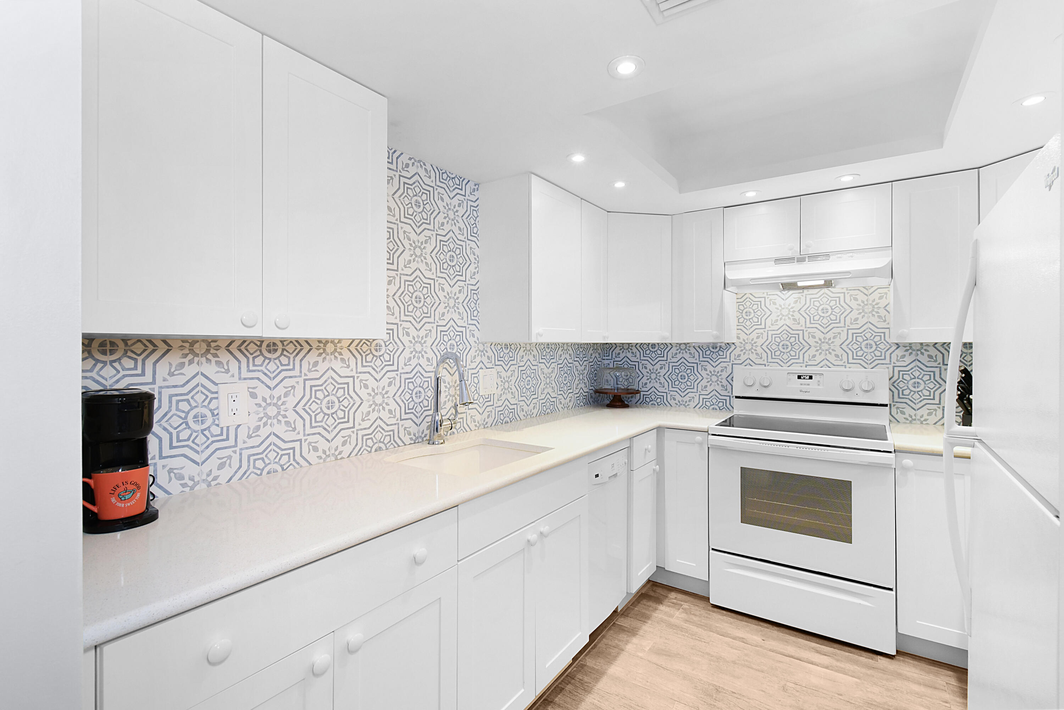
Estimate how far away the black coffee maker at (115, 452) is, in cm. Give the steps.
Edges: (117, 389), (120, 531)
Physical size ≈ 31.5 cm
Size in the image = √((120 - 117)² + (531 - 389)²) = 142 px
Focal length ≈ 490 px
Distance = focal length · physical size / size in the image = 490 · 31.5 / 142 = 108.7 cm
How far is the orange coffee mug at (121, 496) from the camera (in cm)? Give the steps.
Edges: (82, 481), (151, 481)
Physical size ≈ 15.2 cm
Size in the image = 151 - 82 = 69 px
Distance = focal length · physical size / size in the image = 490 · 15.2 / 69 = 107.9 cm
